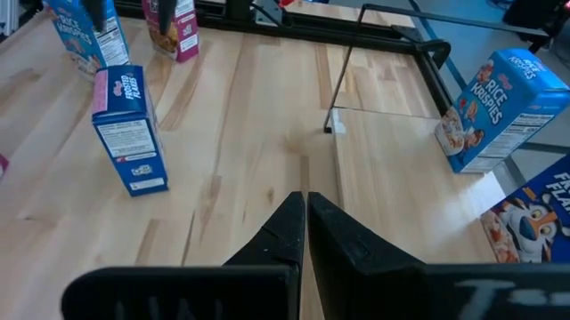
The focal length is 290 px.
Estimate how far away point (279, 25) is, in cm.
56.4
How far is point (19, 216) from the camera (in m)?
0.29
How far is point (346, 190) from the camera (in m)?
0.31
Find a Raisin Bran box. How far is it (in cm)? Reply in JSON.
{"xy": [176, 44], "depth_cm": 45.5}
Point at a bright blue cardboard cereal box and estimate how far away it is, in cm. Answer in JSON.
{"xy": [515, 96], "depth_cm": 26.5}
